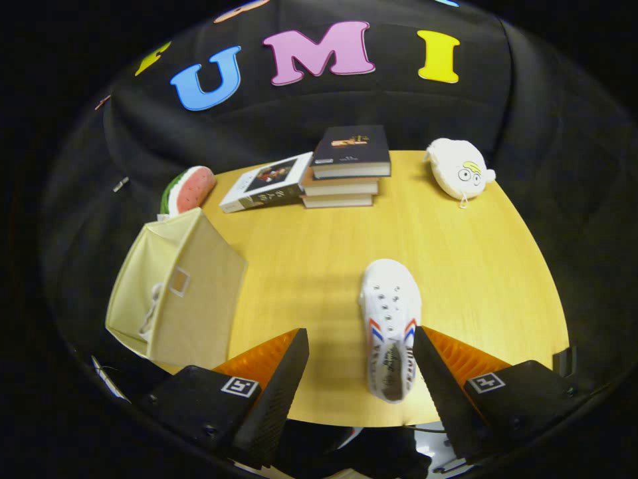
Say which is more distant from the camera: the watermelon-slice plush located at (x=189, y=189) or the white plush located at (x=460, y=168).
watermelon-slice plush
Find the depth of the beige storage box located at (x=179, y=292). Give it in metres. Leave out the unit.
0.255
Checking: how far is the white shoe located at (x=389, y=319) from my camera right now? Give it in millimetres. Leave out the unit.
245
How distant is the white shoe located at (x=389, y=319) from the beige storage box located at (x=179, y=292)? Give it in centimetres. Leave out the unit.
29.0
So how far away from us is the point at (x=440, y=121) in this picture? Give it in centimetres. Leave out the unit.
59.7
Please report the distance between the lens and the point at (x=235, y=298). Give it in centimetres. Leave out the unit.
39.1
